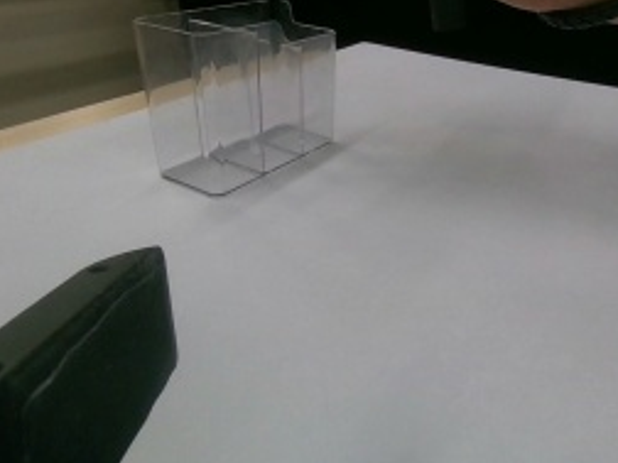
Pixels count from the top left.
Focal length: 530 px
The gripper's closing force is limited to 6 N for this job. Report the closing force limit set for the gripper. 6 N
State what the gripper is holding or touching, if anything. The gripper does not appear to be holding or touching anything.
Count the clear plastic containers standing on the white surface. One
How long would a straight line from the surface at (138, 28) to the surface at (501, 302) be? Roughly 10 in
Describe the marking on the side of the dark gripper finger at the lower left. A thin, pale, uneven line runs along its dark side.
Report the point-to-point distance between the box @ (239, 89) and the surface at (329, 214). Roughly 4 in
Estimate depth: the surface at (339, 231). Roughly 12 in
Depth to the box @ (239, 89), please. Roughly 13 in
